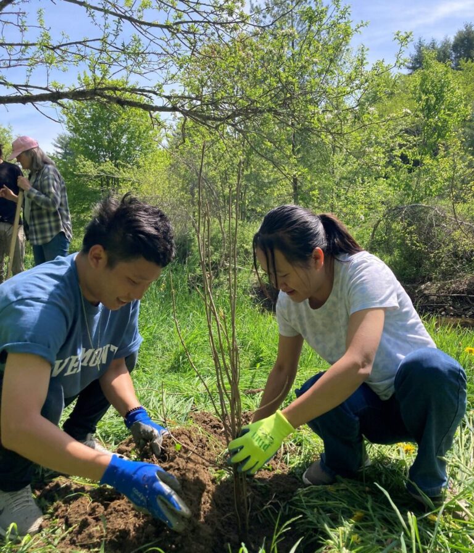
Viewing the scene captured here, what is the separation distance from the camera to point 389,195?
8.48 m

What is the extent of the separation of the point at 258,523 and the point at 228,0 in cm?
484

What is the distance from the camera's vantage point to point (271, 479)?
1909 millimetres

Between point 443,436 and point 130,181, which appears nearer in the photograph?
point 443,436

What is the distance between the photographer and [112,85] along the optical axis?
5.22m

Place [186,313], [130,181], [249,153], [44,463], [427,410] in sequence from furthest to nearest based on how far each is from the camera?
[130,181] > [249,153] > [186,313] > [427,410] > [44,463]

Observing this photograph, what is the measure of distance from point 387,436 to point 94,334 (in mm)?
1235

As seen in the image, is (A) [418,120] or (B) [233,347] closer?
(B) [233,347]

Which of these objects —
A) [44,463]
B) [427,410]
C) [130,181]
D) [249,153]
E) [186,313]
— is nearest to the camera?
[44,463]

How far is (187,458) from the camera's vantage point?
1.85 metres

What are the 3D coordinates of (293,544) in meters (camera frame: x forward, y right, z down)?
(1.62, 0.20, 0.96)

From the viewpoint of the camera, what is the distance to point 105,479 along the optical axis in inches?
54.2

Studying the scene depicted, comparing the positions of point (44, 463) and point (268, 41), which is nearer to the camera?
point (44, 463)

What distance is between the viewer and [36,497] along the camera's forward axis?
5.82 feet

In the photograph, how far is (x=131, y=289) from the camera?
1574mm

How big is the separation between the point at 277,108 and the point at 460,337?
307 cm

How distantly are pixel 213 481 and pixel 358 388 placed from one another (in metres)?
0.72

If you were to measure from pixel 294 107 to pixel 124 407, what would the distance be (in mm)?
4124

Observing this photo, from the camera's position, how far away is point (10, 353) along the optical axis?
1.34m

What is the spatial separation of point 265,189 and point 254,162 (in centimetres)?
170

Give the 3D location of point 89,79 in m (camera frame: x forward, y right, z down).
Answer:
(5.18, -1.70, -2.26)

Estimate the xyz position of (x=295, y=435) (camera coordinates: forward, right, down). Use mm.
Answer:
(2236, 290, 790)

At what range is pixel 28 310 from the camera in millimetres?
1401
